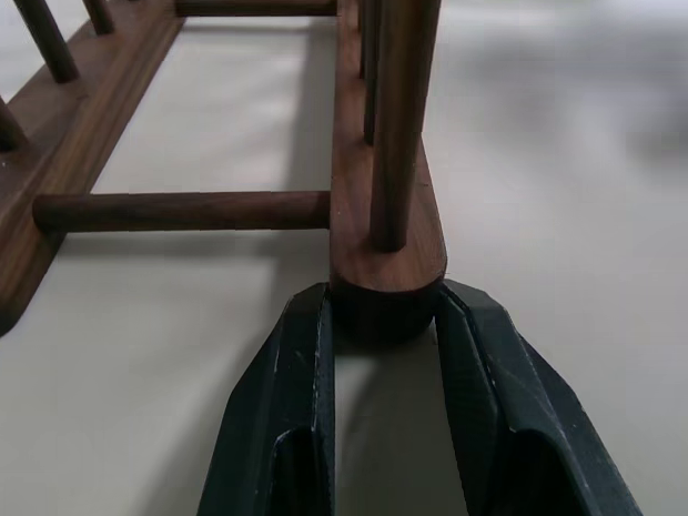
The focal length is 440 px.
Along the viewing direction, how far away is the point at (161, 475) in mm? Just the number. 80
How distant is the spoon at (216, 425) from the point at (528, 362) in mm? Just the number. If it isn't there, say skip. skip
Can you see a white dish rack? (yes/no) No
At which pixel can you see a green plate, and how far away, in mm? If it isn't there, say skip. skip
